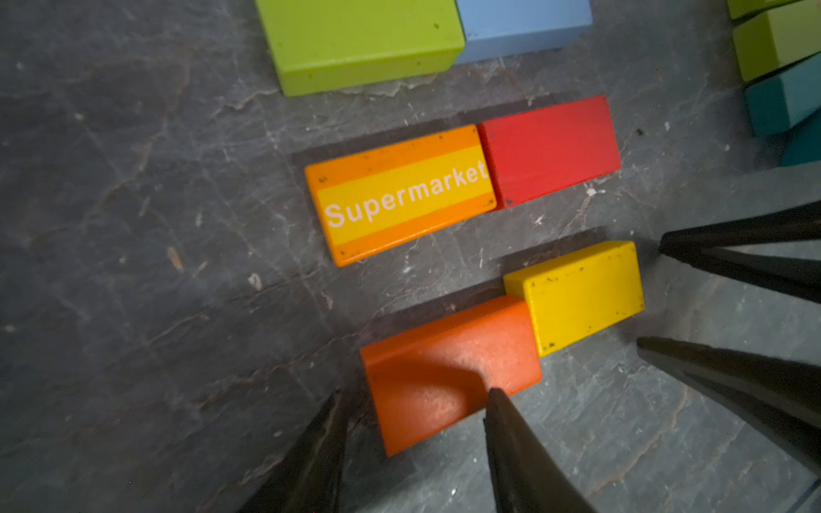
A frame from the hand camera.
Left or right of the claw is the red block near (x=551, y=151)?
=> right
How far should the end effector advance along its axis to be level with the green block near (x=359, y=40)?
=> 39 millimetres
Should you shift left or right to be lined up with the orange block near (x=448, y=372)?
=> right
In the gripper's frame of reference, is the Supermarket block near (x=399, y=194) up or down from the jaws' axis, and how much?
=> 62 millimetres up
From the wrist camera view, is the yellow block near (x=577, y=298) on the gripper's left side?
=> no
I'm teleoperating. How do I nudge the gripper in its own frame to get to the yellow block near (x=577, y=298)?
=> 63 millimetres right, then 21 millimetres up, then 29 millimetres forward
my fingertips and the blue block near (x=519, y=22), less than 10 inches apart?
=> yes
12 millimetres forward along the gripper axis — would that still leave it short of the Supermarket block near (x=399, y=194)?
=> yes
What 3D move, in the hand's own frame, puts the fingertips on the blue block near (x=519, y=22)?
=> 38 millimetres right, then 109 millimetres up, then 64 millimetres forward
